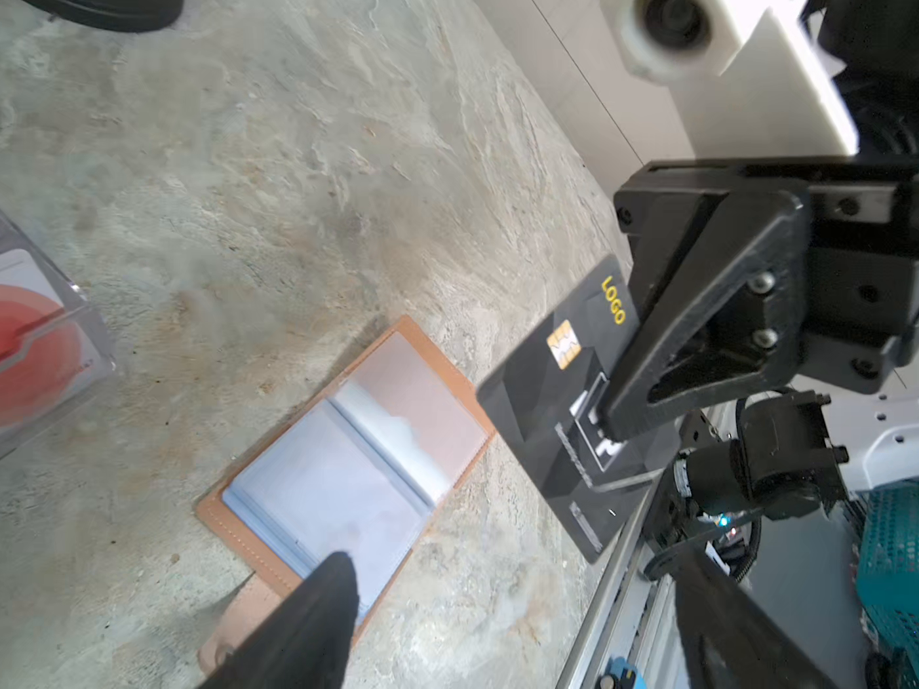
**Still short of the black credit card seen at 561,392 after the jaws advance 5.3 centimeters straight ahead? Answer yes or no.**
No

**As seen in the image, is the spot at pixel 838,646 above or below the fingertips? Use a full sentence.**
In the image, the spot at pixel 838,646 is below the fingertips.

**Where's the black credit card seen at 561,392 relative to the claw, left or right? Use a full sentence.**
For alignment with the black credit card seen at 561,392, the direction of travel is right.

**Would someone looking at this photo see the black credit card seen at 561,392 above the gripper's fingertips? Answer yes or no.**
Yes.

